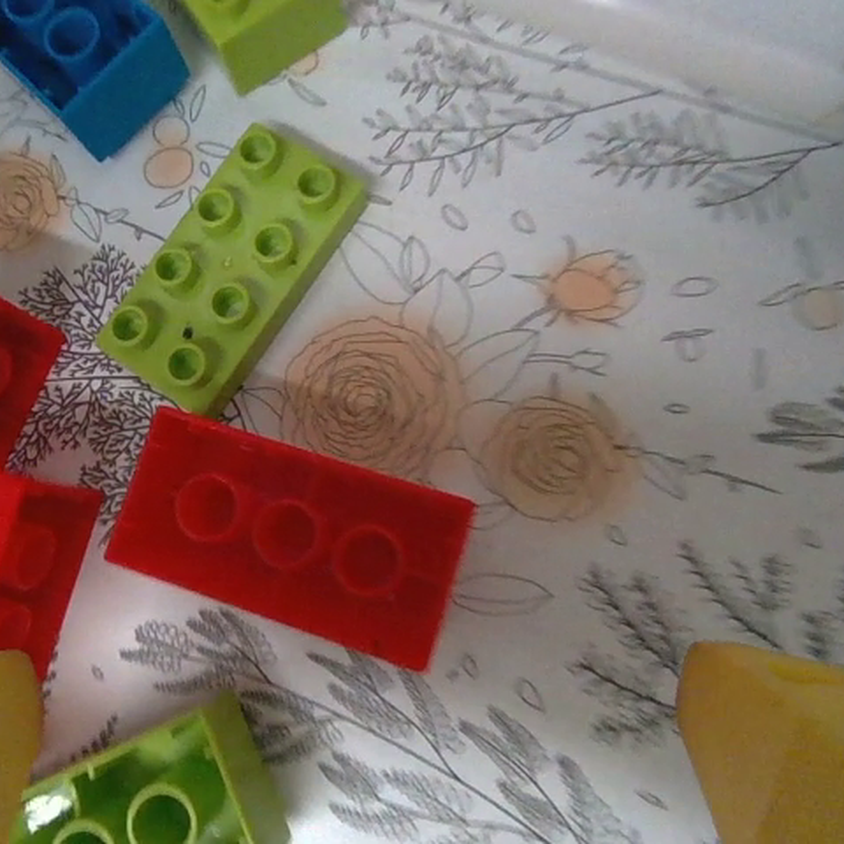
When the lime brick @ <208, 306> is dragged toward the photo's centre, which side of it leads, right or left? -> Right.
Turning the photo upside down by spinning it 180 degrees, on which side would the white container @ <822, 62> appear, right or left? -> Left.
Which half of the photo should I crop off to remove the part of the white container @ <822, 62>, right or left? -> Right.
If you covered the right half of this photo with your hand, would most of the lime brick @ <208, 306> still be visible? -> Yes.
